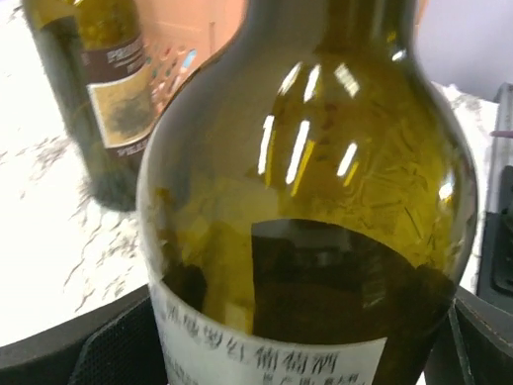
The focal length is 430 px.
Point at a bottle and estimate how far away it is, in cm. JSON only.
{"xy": [308, 174], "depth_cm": 6.8}
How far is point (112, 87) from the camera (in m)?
0.314
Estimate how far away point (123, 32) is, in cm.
30.1
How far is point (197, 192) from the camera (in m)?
0.071
